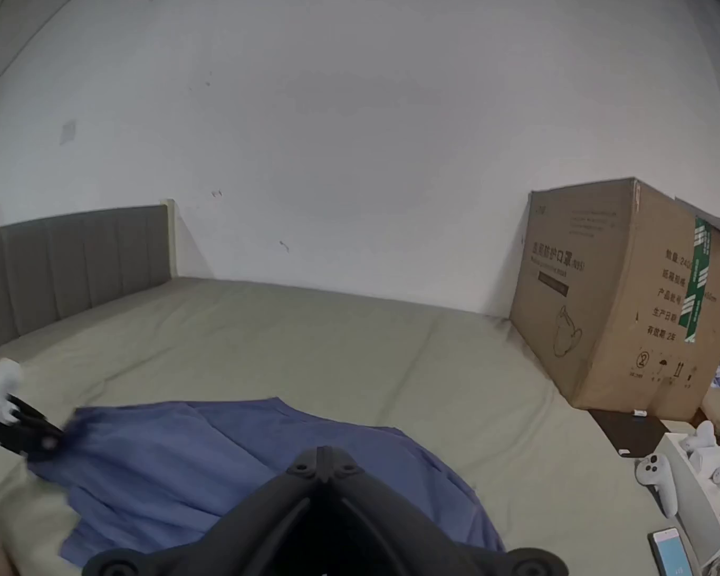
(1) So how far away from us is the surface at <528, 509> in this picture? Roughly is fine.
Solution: 28 cm
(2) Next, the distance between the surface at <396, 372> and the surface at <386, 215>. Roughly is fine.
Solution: 68 cm
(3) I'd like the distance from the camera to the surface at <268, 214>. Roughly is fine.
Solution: 119 cm
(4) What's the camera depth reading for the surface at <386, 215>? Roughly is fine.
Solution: 112 cm
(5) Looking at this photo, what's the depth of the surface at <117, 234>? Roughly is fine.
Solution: 90 cm
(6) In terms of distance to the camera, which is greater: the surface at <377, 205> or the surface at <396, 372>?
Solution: the surface at <377, 205>
